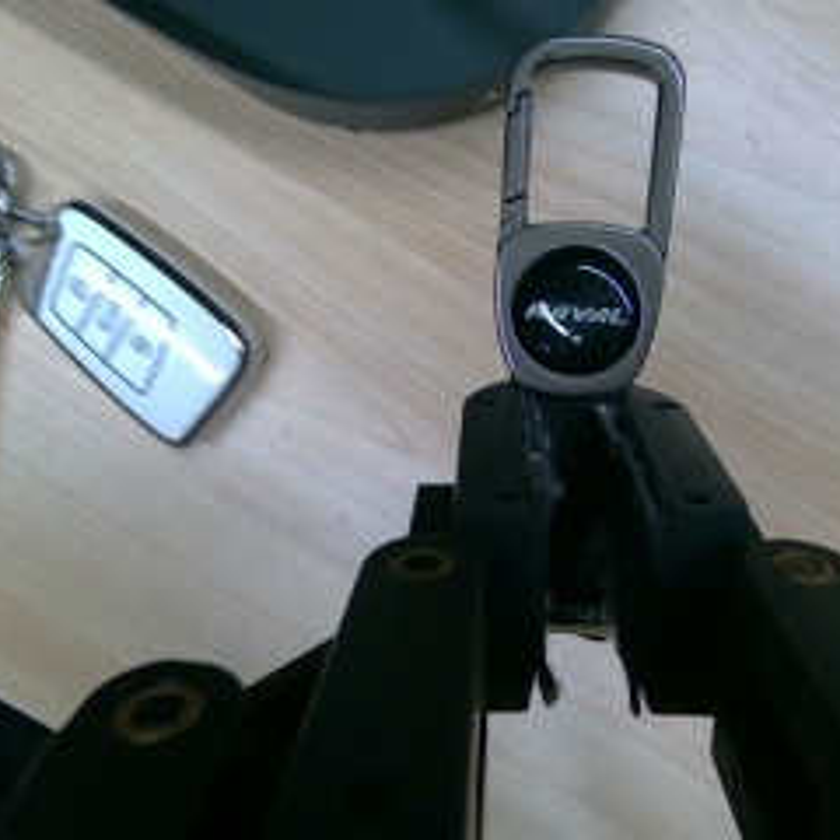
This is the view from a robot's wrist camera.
To move the fob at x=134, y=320 to the centre of the picture, should it be slid right or left?
A: left
B: right
B
If the camera swivels sideways, in which direction, left or right, is the fob lost before it is ever centred?
A: right
B: left
A
